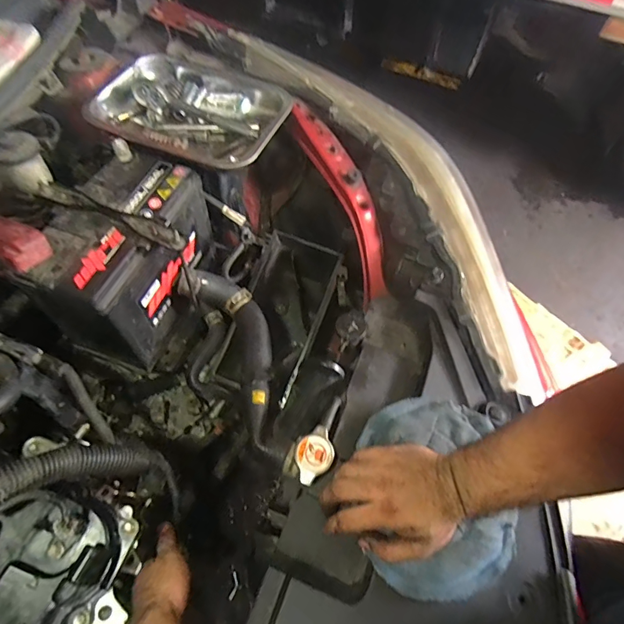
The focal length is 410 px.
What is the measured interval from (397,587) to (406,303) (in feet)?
1.126

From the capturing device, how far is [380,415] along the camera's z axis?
47.4 centimetres

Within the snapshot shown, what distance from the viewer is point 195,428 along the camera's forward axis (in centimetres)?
75.1

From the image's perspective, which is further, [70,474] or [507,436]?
[70,474]

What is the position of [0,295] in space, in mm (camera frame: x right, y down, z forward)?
(-470, -25, 615)

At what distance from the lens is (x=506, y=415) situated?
48.4cm

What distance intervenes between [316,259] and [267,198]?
0.680 ft

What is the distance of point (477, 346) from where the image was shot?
0.514 meters

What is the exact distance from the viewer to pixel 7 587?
34.4 centimetres

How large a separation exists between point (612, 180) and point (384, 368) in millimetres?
2128

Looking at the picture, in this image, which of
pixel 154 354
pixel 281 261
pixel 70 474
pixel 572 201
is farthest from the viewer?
pixel 572 201

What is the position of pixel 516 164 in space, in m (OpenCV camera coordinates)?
(1.116, -0.803, 2.220)

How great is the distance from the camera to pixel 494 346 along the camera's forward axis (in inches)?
20.35

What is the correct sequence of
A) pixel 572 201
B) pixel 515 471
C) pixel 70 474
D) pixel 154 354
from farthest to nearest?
pixel 572 201, pixel 154 354, pixel 70 474, pixel 515 471

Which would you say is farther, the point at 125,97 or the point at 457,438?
the point at 125,97

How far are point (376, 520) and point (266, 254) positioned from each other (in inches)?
16.93

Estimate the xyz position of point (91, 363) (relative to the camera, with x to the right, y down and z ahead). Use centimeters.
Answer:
(-37.7, 8.8, 69.7)

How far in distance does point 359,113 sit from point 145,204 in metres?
0.356

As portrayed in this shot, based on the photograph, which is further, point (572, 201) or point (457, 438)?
point (572, 201)

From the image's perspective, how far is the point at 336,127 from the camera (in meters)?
0.637

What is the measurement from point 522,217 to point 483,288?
179.1cm

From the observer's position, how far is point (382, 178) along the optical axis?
2.023 feet

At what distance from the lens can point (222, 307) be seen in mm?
617
